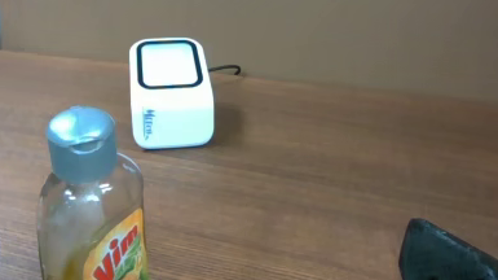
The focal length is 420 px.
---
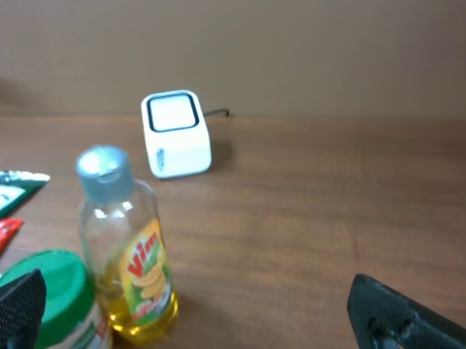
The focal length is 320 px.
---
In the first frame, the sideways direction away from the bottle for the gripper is right.
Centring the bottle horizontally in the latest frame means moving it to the right.
